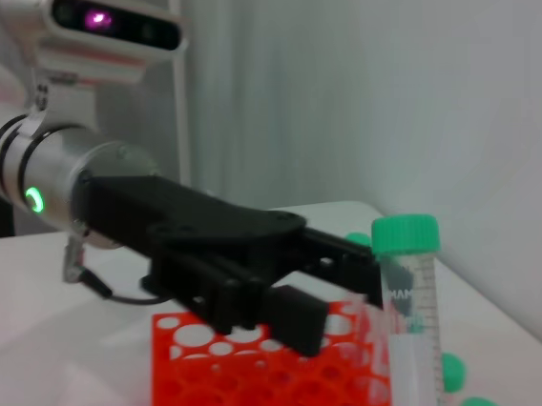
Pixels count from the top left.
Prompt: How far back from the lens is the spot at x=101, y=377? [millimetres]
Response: It's roughly 433 millimetres from the lens.

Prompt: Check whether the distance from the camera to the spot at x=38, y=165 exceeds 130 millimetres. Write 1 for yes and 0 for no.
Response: 1

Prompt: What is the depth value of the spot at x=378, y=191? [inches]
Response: It's roughly 30.1 inches from the lens.

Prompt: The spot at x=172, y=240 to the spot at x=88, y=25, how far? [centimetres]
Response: Close to 10.7 centimetres.

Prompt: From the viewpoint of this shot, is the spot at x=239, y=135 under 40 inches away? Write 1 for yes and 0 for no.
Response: 0

